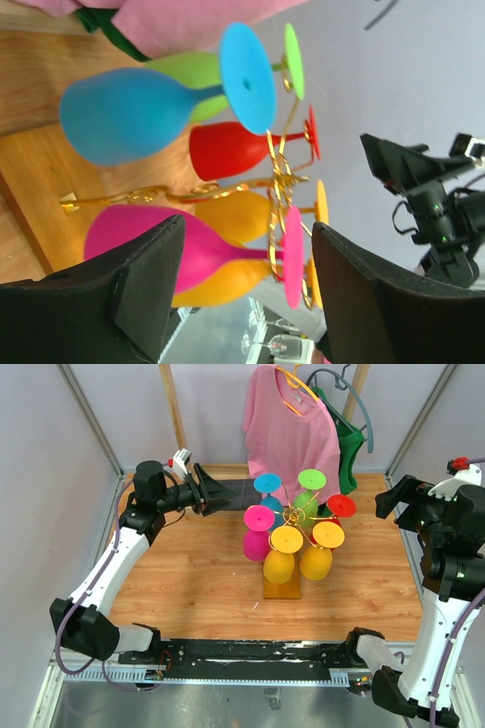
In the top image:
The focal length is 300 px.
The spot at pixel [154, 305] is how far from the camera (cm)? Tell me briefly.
10 centimetres, roughly.
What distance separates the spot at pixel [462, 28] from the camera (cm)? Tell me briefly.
That's 60 centimetres.
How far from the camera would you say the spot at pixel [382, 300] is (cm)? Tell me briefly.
Depth: 7 centimetres.
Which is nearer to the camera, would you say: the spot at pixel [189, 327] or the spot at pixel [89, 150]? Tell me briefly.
The spot at pixel [89, 150] is nearer the lens.
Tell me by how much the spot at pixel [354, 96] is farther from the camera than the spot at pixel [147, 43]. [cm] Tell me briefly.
Estimated 37 centimetres.
